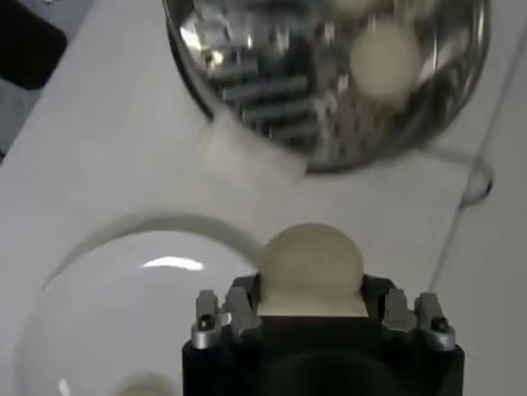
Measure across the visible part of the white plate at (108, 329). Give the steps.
Real size ≈ 17.8 cm
Edge pixels: (135, 235), (135, 375)
Size in the image = 375 − 235 = 140 px
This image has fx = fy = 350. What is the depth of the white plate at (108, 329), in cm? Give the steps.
Distance from the camera = focal length × real size ÷ size in the image = 350 × 17.8 ÷ 140 = 44.5 cm
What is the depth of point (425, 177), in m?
0.555
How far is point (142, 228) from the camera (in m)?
0.450
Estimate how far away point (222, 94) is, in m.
0.337
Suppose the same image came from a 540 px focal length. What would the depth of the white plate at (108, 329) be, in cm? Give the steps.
Distance from the camera = focal length × real size ÷ size in the image = 540 × 17.8 ÷ 140 = 68.7 cm
